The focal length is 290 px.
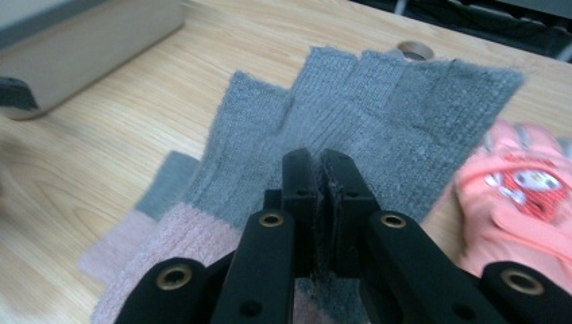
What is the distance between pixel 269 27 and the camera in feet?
1.38

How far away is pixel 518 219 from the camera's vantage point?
0.20 m

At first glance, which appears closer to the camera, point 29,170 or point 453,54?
point 29,170

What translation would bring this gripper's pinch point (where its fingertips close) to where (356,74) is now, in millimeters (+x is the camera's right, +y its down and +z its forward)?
(20, -42, 7)

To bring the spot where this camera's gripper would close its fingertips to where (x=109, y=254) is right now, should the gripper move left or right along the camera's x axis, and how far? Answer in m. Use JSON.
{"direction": "left", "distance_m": 0.135}

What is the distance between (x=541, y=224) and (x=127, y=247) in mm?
283

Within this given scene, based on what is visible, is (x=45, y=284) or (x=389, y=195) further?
(x=45, y=284)

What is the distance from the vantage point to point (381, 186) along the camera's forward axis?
0.333ft

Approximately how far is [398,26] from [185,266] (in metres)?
0.48

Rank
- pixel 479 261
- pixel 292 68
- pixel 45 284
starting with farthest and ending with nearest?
pixel 292 68 → pixel 45 284 → pixel 479 261

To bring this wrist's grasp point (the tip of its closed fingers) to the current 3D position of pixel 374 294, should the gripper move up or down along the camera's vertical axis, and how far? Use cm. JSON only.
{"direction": "down", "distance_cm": 2.3}

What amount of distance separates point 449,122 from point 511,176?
178 mm

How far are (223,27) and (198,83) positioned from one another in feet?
0.41

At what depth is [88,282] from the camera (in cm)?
20.6

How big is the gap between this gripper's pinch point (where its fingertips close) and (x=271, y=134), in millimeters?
22

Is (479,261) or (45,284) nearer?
(479,261)

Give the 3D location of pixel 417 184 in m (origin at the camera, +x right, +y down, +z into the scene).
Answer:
(0.044, 0.007, 0.097)

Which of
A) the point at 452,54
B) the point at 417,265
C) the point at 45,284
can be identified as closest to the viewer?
the point at 417,265

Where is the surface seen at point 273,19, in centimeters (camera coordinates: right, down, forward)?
(-1.8, -21.1, 43.4)

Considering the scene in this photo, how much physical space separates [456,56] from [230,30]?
12.32 inches

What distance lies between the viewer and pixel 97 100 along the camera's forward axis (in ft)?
1.04

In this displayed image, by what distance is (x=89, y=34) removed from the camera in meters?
0.30

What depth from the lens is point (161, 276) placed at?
2.09 inches

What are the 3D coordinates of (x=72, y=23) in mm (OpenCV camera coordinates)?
(-206, -133, 281)

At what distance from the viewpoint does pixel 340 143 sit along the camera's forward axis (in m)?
0.11

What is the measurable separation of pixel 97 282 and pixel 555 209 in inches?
12.72

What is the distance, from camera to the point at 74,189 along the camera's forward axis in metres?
0.25
